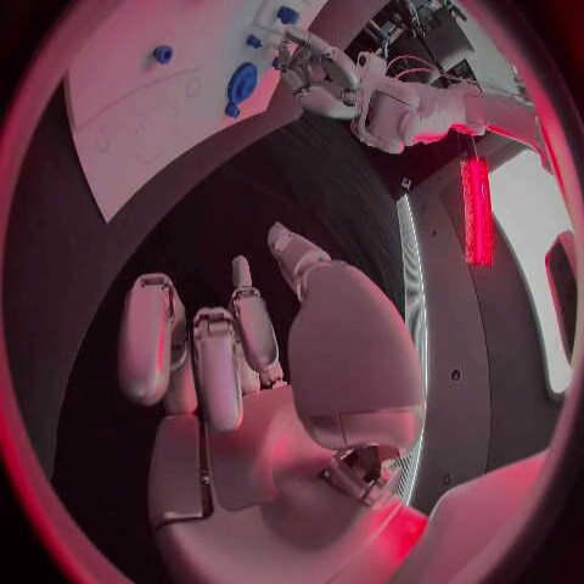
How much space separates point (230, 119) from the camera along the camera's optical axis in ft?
0.759

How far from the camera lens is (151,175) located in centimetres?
15.5

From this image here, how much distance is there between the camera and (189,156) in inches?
8.52

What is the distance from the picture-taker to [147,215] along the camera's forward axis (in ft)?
0.661

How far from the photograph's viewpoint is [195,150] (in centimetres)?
21.9

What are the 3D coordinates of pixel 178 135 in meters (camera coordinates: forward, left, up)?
(0.154, 0.146, 0.169)

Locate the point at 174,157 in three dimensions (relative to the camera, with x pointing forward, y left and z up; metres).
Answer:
(0.176, 0.164, 0.158)

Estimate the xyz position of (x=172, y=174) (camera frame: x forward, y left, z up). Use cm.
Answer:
(20.6, 18.9, 15.6)

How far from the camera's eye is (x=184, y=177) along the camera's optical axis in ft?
0.789

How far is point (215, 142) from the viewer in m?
0.261

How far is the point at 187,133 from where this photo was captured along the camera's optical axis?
0.549ft

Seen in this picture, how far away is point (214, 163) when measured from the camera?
0.309 m
